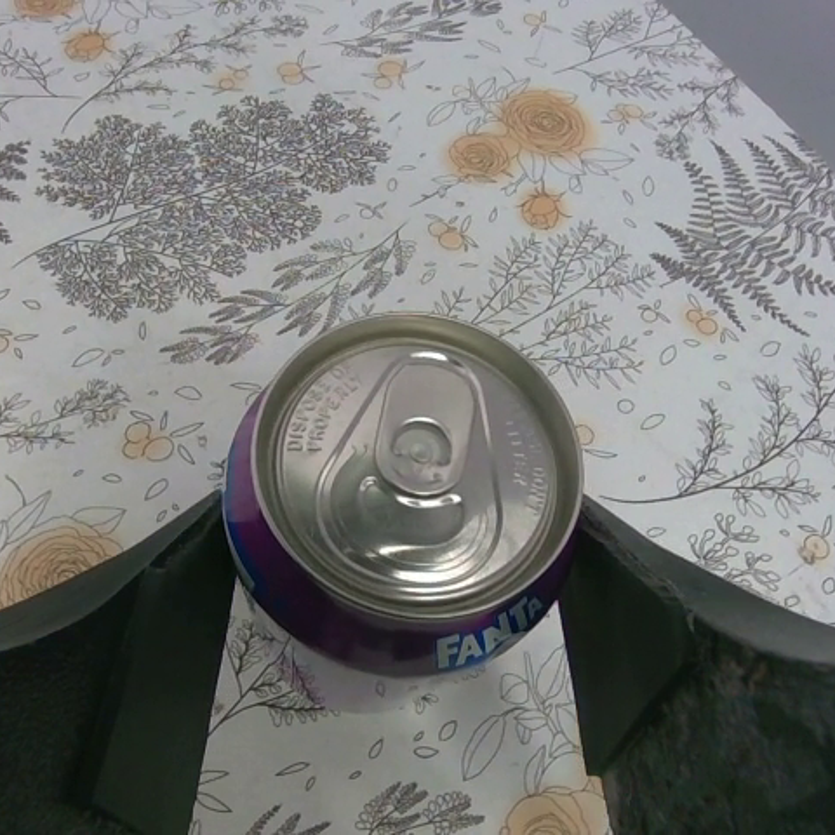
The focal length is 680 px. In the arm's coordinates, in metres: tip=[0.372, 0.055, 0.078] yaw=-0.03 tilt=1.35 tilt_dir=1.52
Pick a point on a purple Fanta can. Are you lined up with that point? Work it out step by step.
Purple Fanta can: at (404, 491)
Where the gripper would land if it went straight down: (397, 510)
Error right in the picture ≈ -0.002 m
Error up in the picture ≈ -0.010 m (measured in the arm's xy plane; from this camera angle, the point appears above the landing spot)
Picture right, in the arm's axes = (cos(yaw), sin(yaw)) = (cos(-0.03), sin(-0.03)) = (1.000, -0.030)
Picture up, in the arm's axes = (-sin(yaw), cos(yaw)) = (0.030, 1.000)
Move = error right × picture right + error up × picture up = -0.002 × (1.000, -0.030) + (-0.010) × (0.030, 1.000) = (-0.002, -0.010) m
Target = tip + move = (0.372, 0.055) + (-0.002, -0.010) = (0.370, 0.045) m
Length of the move = √((-0.002)² + (-0.010)²) = 0.010 m
Lined up (within 0.02 m)? 0.010 < 0.02, so yes
